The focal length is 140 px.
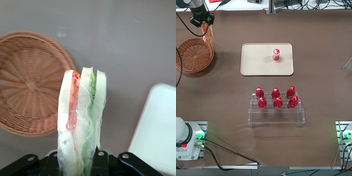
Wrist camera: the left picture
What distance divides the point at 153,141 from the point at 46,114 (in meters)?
0.35

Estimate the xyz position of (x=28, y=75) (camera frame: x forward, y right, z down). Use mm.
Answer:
(432, -180, -37)

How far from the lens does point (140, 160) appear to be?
0.10 m

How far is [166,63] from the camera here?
1.343ft

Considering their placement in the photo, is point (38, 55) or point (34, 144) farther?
point (34, 144)

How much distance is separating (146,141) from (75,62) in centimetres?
33.0

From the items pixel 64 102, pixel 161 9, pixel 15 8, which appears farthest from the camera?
pixel 15 8

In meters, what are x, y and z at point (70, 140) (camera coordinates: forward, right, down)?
(0.114, -0.014, 0.043)

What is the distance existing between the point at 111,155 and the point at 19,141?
1.510ft

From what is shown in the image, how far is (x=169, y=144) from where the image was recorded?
44.0 centimetres

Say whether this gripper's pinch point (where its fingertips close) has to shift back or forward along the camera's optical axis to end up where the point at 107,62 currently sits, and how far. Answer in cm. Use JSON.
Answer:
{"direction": "forward", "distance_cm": 25.9}

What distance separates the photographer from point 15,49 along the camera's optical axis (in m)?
0.42

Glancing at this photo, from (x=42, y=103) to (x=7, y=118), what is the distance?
0.11m

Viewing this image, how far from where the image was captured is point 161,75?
41.5 centimetres

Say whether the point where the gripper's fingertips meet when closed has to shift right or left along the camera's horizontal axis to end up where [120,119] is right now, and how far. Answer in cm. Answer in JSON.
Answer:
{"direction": "right", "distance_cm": 11.0}

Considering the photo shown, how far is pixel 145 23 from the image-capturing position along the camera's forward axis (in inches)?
15.72

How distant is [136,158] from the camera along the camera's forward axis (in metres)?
0.10

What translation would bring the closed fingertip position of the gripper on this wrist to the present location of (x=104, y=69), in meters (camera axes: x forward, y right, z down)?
(0.263, 0.060, -0.109)

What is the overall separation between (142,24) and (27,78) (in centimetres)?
37.3

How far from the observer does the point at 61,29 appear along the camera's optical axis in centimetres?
41.8

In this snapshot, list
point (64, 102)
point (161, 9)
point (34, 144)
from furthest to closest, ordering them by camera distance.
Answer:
point (34, 144) > point (161, 9) > point (64, 102)

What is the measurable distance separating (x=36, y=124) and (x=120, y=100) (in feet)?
0.88

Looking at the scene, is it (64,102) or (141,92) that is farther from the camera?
(141,92)

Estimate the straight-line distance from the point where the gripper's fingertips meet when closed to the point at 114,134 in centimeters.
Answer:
31.7

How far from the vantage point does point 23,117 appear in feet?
1.48

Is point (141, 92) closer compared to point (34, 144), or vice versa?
point (141, 92)

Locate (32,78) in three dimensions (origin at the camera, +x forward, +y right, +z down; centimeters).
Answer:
(43.2, -16.7, -2.8)
